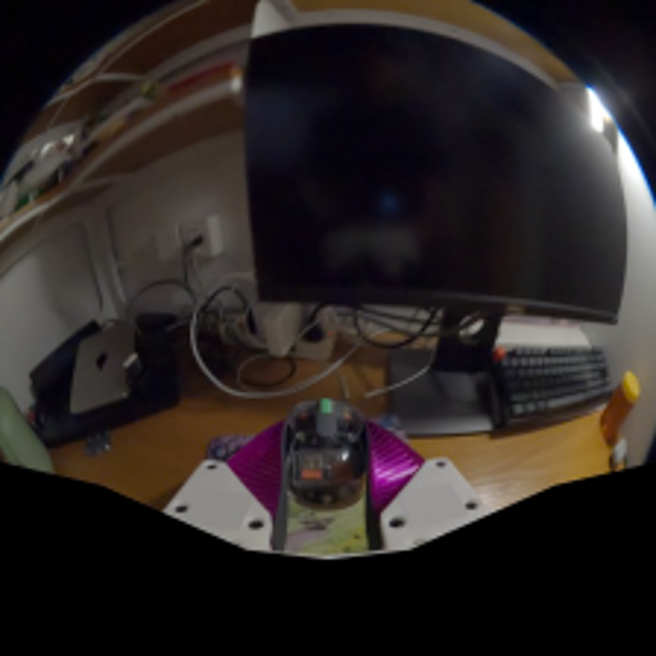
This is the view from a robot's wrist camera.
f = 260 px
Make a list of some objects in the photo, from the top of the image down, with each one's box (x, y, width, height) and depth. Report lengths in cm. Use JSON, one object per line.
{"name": "white wall outlet", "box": [182, 217, 43, 41], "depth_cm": 46.4}
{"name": "white wall outlet", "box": [155, 225, 27, 36], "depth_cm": 48.2}

